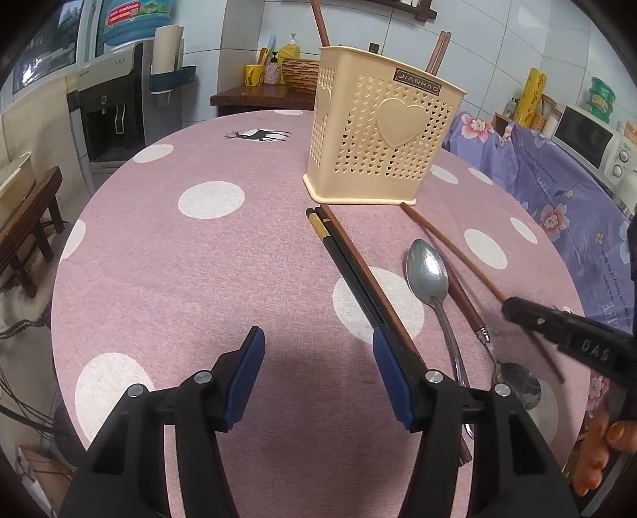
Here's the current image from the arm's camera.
Which sits further from the lens, pixel <313, 95> or pixel <505, 326>?
pixel <313, 95>
In this picture, how far from the camera is pixel <273, 236>? (in centimetres) Just the number.
20.0
Tell me how far into the scene pixel <206, 341> sits, measured from the camera. (in centimetres) Just the number.
13.1
Please determine whether pixel <493, 374> is closer to the camera than pixel <433, 142>. Return a boolean.
true
What is the depth value of pixel <332, 293>? (in centimetres) Just the number.
17.2
Distance of pixel <273, 236> relative to pixel <332, 293>? (in centimetres) Just the number.
7.1
